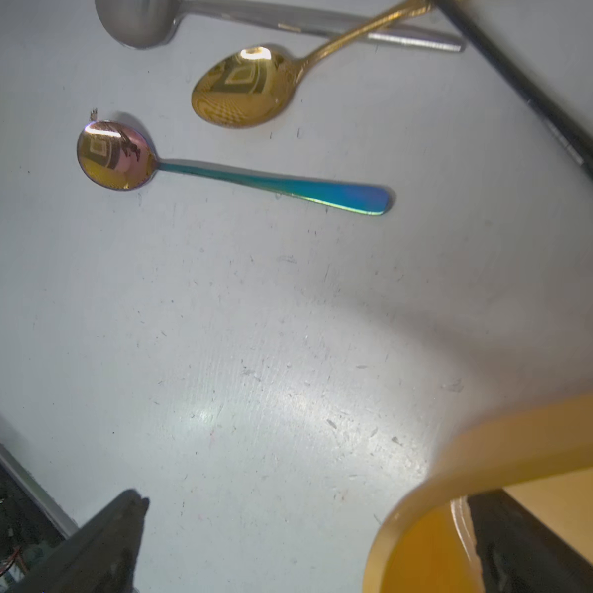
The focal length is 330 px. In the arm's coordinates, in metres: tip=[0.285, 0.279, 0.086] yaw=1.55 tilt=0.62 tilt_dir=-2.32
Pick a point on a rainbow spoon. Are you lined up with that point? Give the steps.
Rainbow spoon: pixel (228, 174)
Spot straight below the gripper: (365, 410)
Gap right in the picture ≈ -0.075 m
Gap up in the picture ≈ 0.112 m
Picture right, in the arm's axes = (cos(yaw), sin(yaw)) = (cos(1.55), sin(1.55)) = (0.021, 1.000)
Picture up, in the arm's axes = (-sin(yaw), cos(yaw)) = (-1.000, 0.021)
Move = gap right × picture right + gap up × picture up = -0.075 × (0.021, 1.000) + 0.112 × (-1.000, 0.021) = (-0.114, -0.073) m
New position = tip + move = (0.285, 0.279) + (-0.114, -0.073) = (0.171, 0.206) m
Distance to move = √((-0.114)² + (-0.073)²) = 0.135 m
Lined up (within 0.02 m)? 0.135 ≥ 0.02, so no
